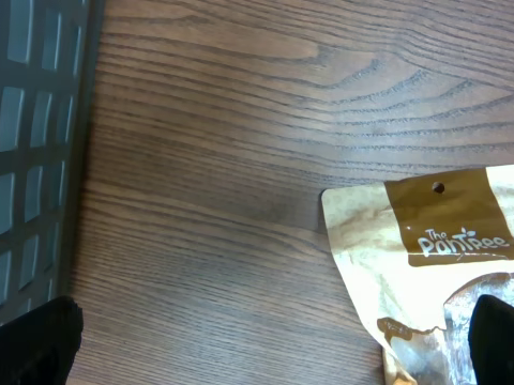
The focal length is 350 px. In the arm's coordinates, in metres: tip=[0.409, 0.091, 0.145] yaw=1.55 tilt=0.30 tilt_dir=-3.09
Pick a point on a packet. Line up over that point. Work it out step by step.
Packet: pixel (441, 236)
Spot straight below the gripper: (272, 208)
Gap right in the picture ≈ 0.104 m
Gap up in the picture ≈ -0.011 m
Picture right, in the arm's axes = (cos(yaw), sin(yaw)) = (cos(1.55), sin(1.55)) = (0.021, 1.000)
Picture up, in the arm's axes = (-sin(yaw), cos(yaw)) = (-1.000, 0.021)
Move = gap right × picture right + gap up × picture up = 0.104 × (0.021, 1.000) + (-0.011) × (-1.000, 0.021) = (0.013, 0.104) m
New position = tip + move = (0.409, 0.091) + (0.013, 0.104) = (0.422, 0.195) m
Distance to move = √(0.013² + 0.104²) = 0.105 m
Already lined up (within 0.02 m)? 0.105 ≥ 0.02, so no
